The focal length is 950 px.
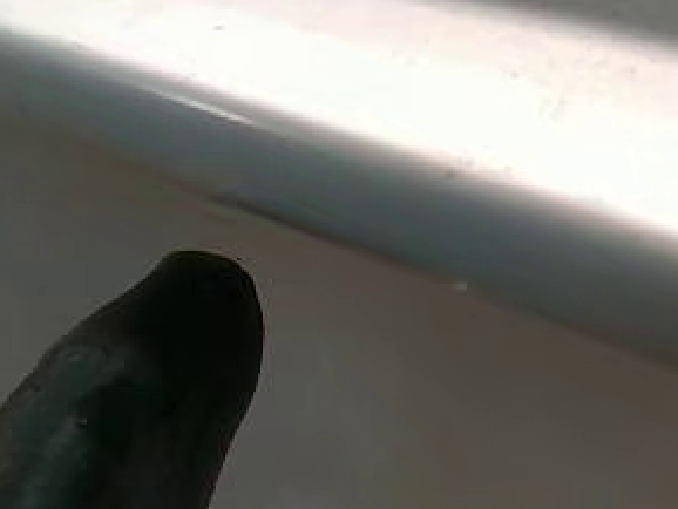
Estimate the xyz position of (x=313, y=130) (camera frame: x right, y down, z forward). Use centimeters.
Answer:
(-0.2, -1.1, 8.9)

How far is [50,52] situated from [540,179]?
5.7 cm

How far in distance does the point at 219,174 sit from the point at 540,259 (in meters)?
0.036

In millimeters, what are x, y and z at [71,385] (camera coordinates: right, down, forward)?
(-19, 10, 71)

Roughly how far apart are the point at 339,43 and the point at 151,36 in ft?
0.068

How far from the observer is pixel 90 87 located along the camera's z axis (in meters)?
0.104

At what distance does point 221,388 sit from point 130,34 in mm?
42

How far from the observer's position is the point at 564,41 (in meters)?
0.095

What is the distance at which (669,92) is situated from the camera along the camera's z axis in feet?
0.286

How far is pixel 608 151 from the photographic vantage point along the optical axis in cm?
8.2

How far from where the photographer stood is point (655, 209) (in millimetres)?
75

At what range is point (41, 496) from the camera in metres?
0.063

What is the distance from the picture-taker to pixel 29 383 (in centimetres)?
7.4

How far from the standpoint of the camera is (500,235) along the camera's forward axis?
80mm

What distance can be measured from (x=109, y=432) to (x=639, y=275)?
0.042 m

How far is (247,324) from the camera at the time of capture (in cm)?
9.6

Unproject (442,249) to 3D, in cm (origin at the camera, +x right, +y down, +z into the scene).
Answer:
(0.9, 0.0, 8.3)
